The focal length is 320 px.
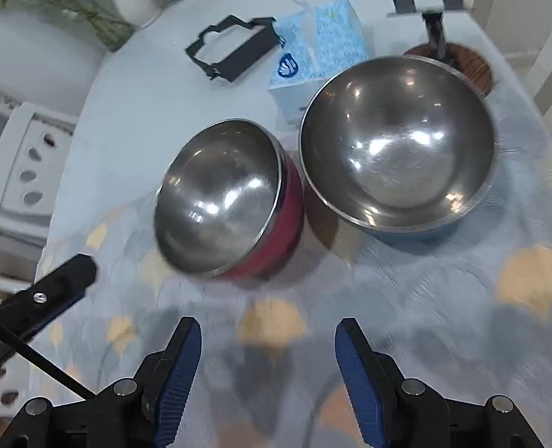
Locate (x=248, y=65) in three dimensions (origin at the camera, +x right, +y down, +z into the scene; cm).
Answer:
(-3.2, -19.6, 35.3)

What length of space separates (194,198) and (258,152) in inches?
2.84

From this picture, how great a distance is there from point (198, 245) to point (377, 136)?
0.156 metres

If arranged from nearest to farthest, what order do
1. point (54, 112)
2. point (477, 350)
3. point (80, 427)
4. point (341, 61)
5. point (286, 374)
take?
point (80, 427) < point (477, 350) < point (286, 374) < point (341, 61) < point (54, 112)

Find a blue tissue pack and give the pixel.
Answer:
[320,46]

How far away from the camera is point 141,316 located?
29.9 centimetres

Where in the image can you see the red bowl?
(228,200)

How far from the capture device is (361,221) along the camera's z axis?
0.523ft

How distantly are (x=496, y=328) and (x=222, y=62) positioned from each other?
0.379 m

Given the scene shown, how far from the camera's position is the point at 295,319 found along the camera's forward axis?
0.728 feet

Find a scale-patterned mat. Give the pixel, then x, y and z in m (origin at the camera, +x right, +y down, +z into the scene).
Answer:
(441, 318), at (0.105, 0.058, 0.173)

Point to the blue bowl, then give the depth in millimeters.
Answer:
(397, 149), 198 millimeters

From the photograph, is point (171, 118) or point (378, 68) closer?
point (378, 68)

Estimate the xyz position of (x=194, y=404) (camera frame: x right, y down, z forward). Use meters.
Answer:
(-0.070, 0.157, 0.236)

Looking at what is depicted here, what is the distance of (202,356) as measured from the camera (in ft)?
0.816

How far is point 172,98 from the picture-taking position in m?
0.429

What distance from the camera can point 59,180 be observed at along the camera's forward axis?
66.0 centimetres

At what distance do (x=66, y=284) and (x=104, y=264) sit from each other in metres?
0.256

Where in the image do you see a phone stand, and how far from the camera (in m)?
(436, 21), 0.201 m

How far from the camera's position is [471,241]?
17.8cm

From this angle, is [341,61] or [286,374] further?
[341,61]

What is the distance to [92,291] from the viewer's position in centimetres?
35.7
